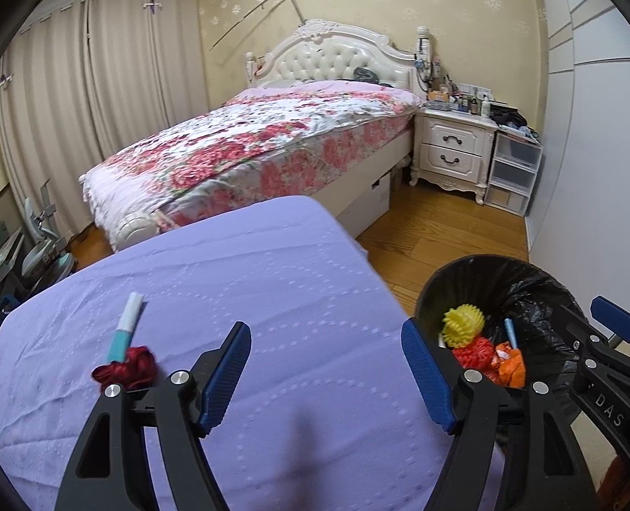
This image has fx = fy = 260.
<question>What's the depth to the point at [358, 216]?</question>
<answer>120.9 centimeters</answer>
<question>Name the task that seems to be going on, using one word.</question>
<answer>Tidying</answer>
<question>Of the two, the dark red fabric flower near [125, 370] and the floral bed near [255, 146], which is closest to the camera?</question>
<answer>The dark red fabric flower</answer>
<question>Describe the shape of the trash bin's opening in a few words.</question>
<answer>Round, roughly circular</answer>
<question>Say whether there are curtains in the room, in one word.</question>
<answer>Yes</answer>
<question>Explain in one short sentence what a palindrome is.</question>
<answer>A palindrome is a word or phrase that reads the same forwards and backwards.</answer>
